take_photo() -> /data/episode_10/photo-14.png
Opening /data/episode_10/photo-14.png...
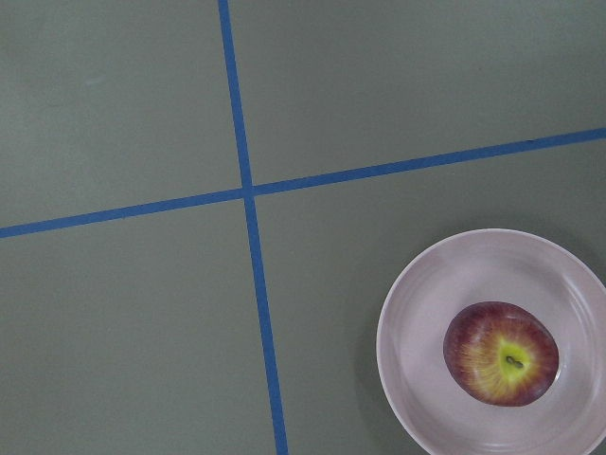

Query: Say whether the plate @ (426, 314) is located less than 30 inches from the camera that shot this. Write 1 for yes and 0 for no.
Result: 1
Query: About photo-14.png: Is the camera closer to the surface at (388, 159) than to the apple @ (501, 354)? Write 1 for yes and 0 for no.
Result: 0
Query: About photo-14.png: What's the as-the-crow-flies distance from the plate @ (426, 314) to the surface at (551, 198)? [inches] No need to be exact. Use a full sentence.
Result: The distance separating the plate @ (426, 314) and the surface at (551, 198) is roughly 6 inches.
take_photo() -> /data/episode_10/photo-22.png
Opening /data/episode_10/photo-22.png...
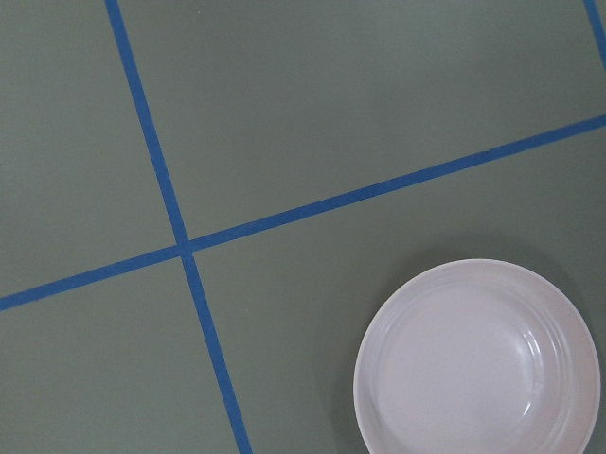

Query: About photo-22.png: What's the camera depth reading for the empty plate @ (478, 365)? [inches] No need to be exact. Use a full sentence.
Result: The range from the camera to the empty plate @ (478, 365) is 14 inches.
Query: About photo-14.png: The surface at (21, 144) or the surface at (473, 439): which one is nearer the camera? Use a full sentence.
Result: Weighing the surface at (21, 144) against the surface at (473, 439) for camera distance, the nearer is the surface at (473, 439).
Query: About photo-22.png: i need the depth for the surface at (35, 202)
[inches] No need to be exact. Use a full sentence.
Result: The distance between the lens and the surface at (35, 202) is 14 inches.
